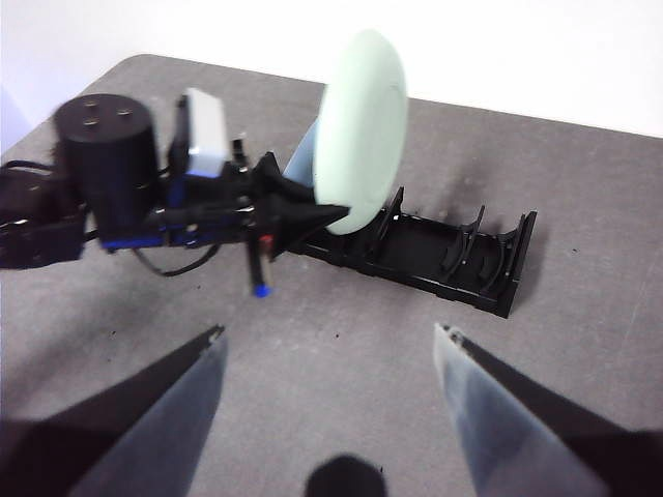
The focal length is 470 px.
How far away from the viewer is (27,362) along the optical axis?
60.6cm

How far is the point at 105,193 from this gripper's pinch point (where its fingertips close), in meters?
0.29

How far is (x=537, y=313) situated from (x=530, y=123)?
0.38m

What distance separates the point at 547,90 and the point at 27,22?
1.18 meters

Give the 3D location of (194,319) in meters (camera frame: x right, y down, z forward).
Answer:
(-0.195, 0.097, 0.626)

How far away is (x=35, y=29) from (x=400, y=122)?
3.544ft

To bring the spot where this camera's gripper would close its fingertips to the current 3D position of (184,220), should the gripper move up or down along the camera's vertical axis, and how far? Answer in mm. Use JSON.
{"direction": "up", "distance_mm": 48}

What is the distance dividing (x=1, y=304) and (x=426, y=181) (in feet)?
2.15

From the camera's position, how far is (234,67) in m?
1.01

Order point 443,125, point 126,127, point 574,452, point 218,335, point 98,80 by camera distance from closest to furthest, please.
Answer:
1. point 574,452
2. point 218,335
3. point 126,127
4. point 443,125
5. point 98,80

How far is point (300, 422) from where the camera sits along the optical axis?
52.7 cm

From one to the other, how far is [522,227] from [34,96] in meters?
1.31

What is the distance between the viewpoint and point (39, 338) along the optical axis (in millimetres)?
627

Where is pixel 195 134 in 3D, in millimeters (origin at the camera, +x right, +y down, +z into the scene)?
(-110, -86, 355)

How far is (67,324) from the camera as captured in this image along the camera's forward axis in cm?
63.7

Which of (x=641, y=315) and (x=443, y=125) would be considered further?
(x=443, y=125)

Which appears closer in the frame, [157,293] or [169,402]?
[169,402]

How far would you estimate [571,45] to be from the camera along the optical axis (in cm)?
71.2

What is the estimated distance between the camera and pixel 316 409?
53.5 cm

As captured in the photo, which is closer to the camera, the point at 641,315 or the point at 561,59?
the point at 641,315

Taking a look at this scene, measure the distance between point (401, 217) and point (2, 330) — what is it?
1.888 feet

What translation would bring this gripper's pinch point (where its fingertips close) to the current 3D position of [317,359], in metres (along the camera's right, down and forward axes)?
(-0.027, 0.113, 0.441)

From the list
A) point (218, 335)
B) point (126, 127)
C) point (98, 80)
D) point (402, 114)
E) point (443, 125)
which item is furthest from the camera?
point (98, 80)

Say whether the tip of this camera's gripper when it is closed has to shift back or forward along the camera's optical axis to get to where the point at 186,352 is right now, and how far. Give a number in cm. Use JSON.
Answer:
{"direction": "back", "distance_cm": 2.7}

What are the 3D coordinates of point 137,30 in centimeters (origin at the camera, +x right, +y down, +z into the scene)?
(-45.0, -48.2, 104.4)

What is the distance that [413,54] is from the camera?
0.83 meters

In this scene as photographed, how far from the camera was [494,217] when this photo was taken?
0.69m
